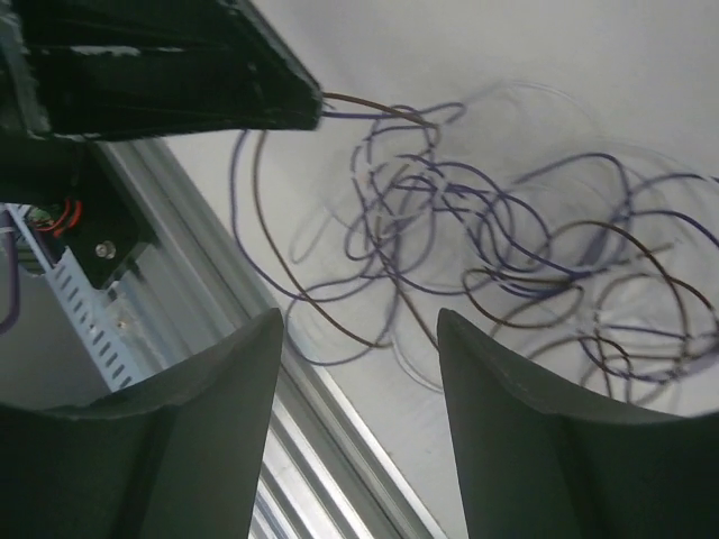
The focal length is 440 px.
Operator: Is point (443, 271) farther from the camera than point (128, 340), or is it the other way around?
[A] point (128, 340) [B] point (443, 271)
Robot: [A] point (128, 340)
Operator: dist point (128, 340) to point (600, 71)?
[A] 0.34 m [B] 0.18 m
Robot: [A] 0.34 m
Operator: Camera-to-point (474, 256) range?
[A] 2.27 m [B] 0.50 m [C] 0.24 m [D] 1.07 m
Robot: [C] 0.24 m
